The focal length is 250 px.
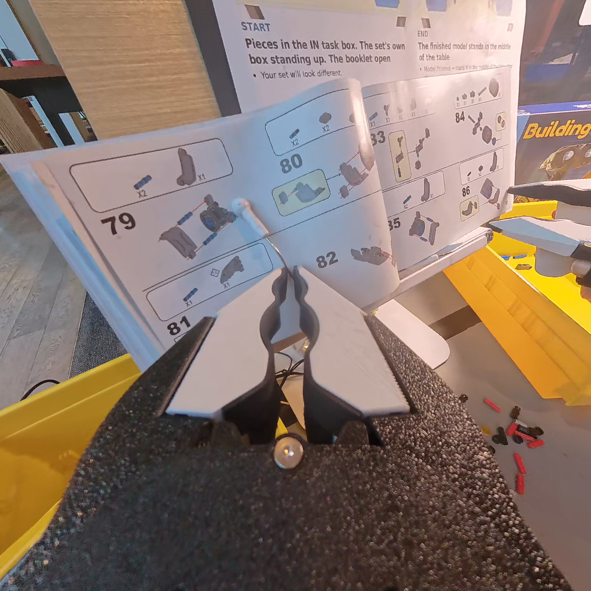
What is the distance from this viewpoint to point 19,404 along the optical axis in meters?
0.203

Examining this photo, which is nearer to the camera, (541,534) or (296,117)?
(296,117)

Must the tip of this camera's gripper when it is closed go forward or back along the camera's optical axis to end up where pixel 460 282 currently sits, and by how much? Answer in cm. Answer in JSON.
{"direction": "forward", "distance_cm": 24.9}

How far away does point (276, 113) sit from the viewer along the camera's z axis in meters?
0.130

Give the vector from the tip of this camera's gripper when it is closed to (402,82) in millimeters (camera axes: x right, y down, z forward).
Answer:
(74, -132, 19)

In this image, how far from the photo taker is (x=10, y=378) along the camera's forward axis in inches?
44.24

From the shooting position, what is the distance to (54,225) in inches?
4.06

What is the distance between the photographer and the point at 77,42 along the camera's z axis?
0.338 feet

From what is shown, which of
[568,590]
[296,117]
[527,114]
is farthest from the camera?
[527,114]

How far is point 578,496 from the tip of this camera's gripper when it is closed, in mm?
322

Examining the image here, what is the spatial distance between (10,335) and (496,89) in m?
2.054

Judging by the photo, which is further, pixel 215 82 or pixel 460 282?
pixel 460 282

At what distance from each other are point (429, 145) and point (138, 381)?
238 mm

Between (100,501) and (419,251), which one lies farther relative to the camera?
(419,251)

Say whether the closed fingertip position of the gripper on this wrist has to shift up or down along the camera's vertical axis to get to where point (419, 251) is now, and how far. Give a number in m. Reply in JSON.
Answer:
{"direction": "up", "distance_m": 0.022}

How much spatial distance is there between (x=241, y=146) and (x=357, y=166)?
0.219 feet

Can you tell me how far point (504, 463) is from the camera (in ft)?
0.789

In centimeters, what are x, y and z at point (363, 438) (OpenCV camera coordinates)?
(1.6, 3.3, 5.8)

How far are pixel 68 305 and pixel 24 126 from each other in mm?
1073

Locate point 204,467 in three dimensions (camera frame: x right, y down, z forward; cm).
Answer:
(-1.8, 3.4, 5.0)

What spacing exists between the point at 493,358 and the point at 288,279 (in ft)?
1.073

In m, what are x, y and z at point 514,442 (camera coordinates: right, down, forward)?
(0.223, 0.149, 0.253)

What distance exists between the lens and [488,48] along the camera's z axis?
0.710ft

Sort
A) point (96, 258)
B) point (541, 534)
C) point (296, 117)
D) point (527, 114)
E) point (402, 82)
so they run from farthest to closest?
point (527, 114) → point (541, 534) → point (402, 82) → point (296, 117) → point (96, 258)

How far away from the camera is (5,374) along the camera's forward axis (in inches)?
44.93

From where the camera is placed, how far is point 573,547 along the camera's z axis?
0.198 m

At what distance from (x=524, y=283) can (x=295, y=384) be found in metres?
0.287
